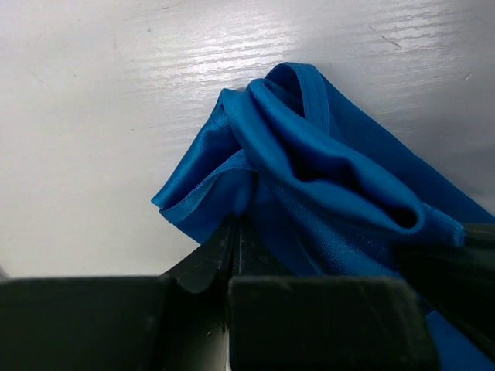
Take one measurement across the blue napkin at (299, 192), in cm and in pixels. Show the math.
Real size: about 9.1 cm
Edges: (210, 117), (399, 276)
Apparent size = sqrt((399 - 210)^2 + (276 - 117)^2) = 247 px
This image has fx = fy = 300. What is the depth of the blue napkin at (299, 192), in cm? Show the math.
Depth = focal length * real size / apparent size = 300 * 9.1 / 247 = 11.1 cm
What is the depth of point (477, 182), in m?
0.124
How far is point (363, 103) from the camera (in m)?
0.123
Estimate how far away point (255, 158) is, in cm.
11.2
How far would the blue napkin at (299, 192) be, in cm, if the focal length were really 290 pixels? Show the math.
Depth = focal length * real size / apparent size = 290 * 9.1 / 247 = 10.7 cm
